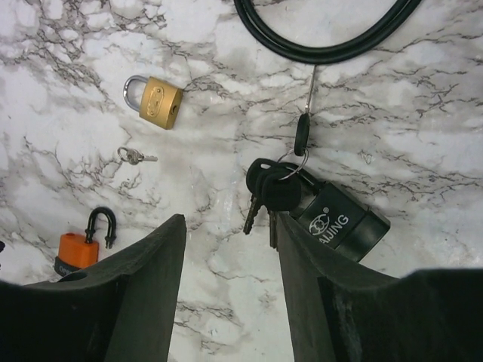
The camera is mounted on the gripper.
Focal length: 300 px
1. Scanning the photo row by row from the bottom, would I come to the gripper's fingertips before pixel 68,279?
No.
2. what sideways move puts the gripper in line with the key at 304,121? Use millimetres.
47 millimetres to the right, more or less.
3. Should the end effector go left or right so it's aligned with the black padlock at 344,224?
Right for the black padlock at 344,224.
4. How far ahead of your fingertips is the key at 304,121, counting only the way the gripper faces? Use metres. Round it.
Approximately 0.08 metres.
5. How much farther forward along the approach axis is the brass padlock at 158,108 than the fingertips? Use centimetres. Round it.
The brass padlock at 158,108: 13 centimetres.
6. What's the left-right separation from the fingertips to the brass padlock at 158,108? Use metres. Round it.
Roughly 0.06 metres to the left for the brass padlock at 158,108.
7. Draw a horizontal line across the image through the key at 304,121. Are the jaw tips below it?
Yes.
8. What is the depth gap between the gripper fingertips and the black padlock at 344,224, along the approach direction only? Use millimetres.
Approx. 21 millimetres.
